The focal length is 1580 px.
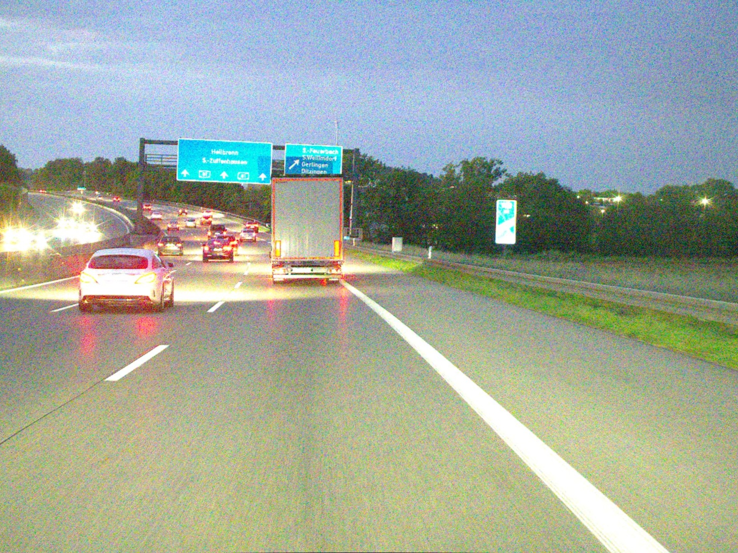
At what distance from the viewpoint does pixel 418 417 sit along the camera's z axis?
14.2 meters

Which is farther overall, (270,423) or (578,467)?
(270,423)

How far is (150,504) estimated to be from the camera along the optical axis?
9260mm

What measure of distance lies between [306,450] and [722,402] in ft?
18.1

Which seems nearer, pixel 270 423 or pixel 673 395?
pixel 270 423

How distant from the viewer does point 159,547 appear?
803 cm

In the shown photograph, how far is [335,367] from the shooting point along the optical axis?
1981cm

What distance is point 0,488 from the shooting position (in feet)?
32.3

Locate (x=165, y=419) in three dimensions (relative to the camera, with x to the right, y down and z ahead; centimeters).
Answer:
(-179, 125, 1388)

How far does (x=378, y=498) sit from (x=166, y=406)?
5.61m

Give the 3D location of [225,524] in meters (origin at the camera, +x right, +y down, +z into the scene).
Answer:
(-0.79, 1.36, 8.73)

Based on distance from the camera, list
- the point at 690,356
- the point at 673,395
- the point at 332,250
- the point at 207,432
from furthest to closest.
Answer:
the point at 332,250 > the point at 690,356 > the point at 673,395 > the point at 207,432

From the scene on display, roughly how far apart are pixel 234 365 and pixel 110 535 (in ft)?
38.1

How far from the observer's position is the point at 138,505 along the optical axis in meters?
9.26

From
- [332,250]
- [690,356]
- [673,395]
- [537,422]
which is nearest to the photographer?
[537,422]

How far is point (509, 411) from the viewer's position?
14.7 metres

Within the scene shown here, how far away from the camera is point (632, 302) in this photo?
32.7 metres

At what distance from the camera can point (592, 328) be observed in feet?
95.5

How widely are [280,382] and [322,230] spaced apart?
36662mm

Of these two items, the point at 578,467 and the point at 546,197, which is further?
the point at 546,197

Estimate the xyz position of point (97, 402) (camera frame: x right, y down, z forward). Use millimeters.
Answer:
(-2629, 1211, 15248)

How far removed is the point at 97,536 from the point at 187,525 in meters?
0.59

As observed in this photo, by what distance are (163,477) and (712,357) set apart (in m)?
12.9
